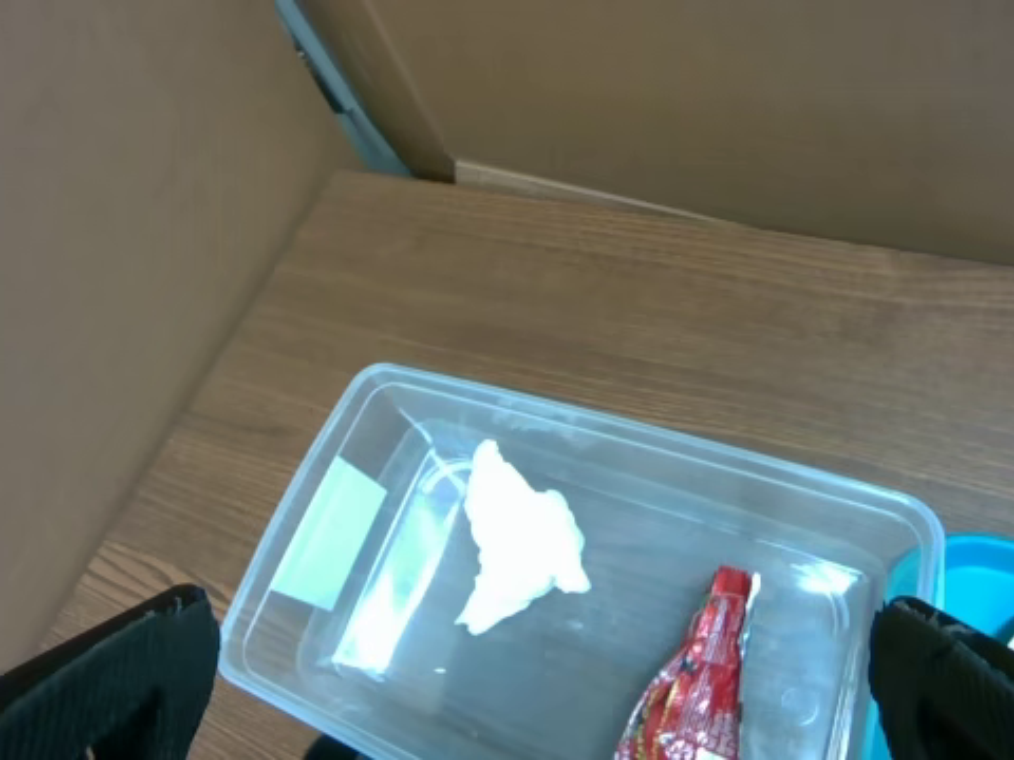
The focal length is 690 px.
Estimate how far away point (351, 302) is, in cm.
58.5
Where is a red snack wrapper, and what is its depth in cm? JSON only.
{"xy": [683, 727], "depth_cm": 34.4}
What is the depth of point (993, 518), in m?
0.386
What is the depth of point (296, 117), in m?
0.621
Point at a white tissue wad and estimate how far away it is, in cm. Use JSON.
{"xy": [524, 528], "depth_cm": 39.3}
